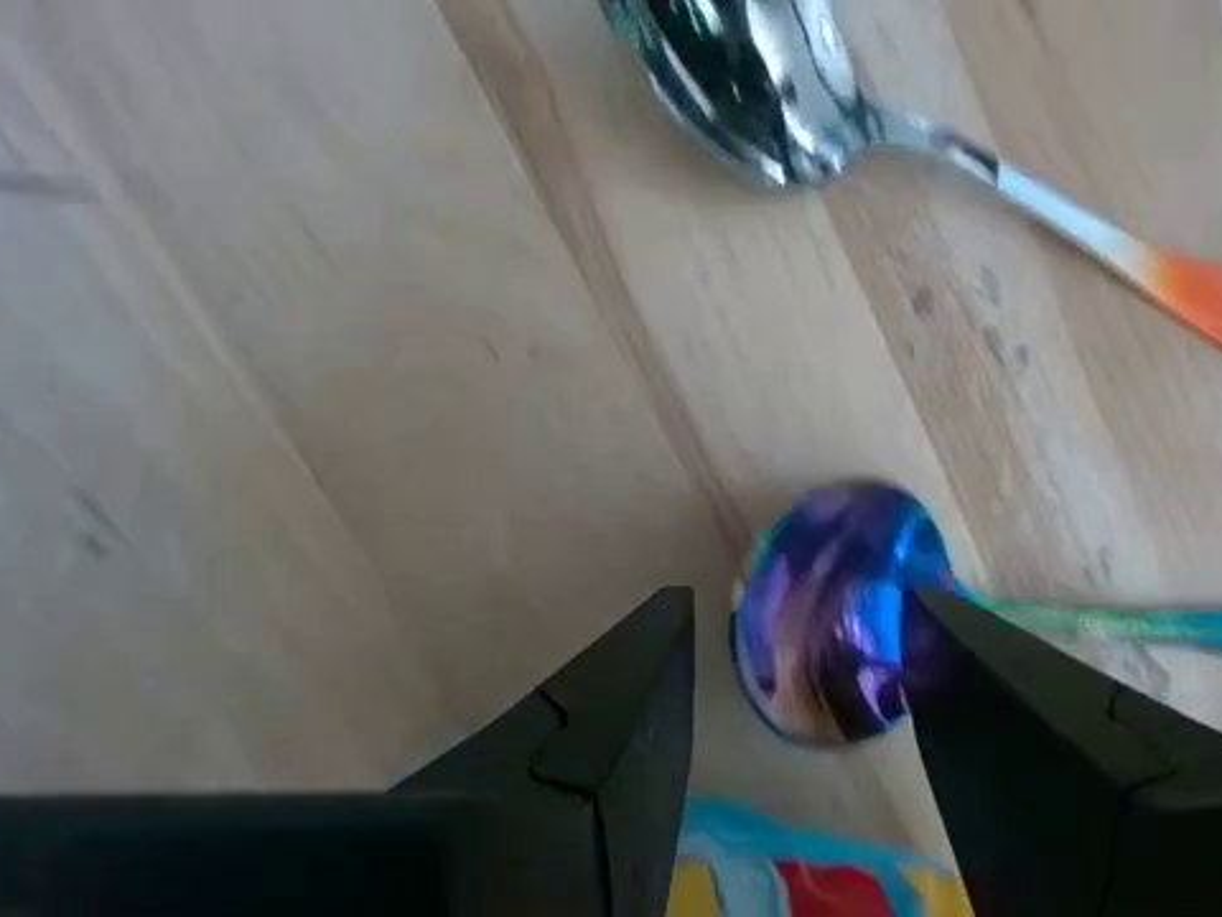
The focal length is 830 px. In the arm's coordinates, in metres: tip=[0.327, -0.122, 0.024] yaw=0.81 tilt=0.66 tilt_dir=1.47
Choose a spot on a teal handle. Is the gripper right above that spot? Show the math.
Teal handle: pixel (1169, 632)
Spot straight below the gripper: (759, 604)
Error right in the picture ≈ 0.136 m
Error up in the picture ≈ -0.020 m
Picture right, in the arm's axes = (cos(yaw), sin(yaw)) = (cos(0.81), sin(0.81)) = (0.689, 0.724)
Picture up, in the arm's axes = (-sin(yaw), cos(yaw)) = (-0.724, 0.689)
Move = error right × picture right + error up × picture up = 0.136 × (0.689, 0.724) + (-0.020) × (-0.724, 0.689) = (0.108, 0.085) m
New position = tip + move = (0.327, -0.122) + (0.108, 0.085) = (0.435, -0.037) m
Length of the move = √(0.108² + 0.085²) = 0.137 m
Lined up (within 0.02 m)? 0.137 ≥ 0.02, so no
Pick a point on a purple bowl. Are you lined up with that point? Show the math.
Purple bowl: pixel (836, 607)
Spot straight below the gripper: (759, 604)
Error right in the picture ≈ 0.011 m
Error up in the picture ≈ -0.001 m
Picture right, in the arm's axes = (cos(yaw), sin(yaw)) = (cos(0.81), sin(0.81)) = (0.689, 0.724)
Picture up, in the arm's axes = (-sin(yaw), cos(yaw)) = (-0.724, 0.689)
Move = error right × picture right + error up × picture up = 0.011 × (0.689, 0.724) + (-0.001) × (-0.724, 0.689) = (0.008, 0.007) m
New position = tip + move = (0.327, -0.122) + (0.008, 0.007) = (0.335, -0.115) m
Length of the move = √(0.008² + 0.007²) = 0.011 m
Lined up (within 0.02 m)? 0.011 < 0.02, so yes
